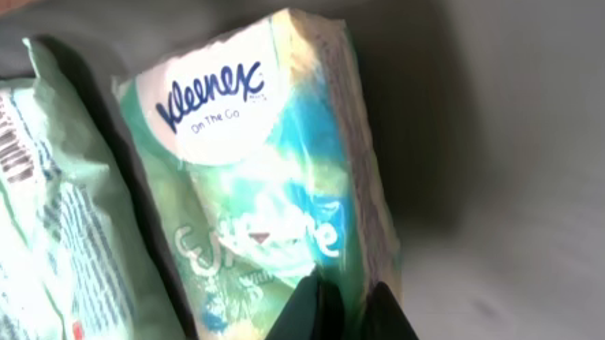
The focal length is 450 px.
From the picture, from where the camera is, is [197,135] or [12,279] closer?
[197,135]

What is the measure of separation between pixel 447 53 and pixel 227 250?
0.243ft

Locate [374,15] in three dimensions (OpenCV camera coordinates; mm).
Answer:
(19, -39, 110)

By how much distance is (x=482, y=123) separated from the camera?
0.110 meters

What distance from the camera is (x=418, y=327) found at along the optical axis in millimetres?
131

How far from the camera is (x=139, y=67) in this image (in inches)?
5.14

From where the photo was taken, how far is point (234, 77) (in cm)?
9.5

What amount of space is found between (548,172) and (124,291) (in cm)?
11.8

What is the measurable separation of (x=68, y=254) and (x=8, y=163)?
30 mm

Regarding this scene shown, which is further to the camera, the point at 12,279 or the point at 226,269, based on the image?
the point at 12,279

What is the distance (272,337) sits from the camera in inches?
2.73

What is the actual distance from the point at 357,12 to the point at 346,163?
0.044 meters

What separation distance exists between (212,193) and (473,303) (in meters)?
0.078

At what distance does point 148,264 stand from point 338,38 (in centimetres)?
8.8

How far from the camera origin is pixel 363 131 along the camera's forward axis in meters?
0.107

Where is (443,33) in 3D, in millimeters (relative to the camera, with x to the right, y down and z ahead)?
(35, -34, 107)

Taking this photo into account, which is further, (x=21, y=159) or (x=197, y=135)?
(x=21, y=159)

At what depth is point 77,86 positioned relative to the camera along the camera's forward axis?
0.136 m

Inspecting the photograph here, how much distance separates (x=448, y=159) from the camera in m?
0.115

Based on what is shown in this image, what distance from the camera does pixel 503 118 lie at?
0.108m

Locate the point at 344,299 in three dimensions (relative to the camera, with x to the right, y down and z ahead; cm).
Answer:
(0.8, 2.5, 8.7)
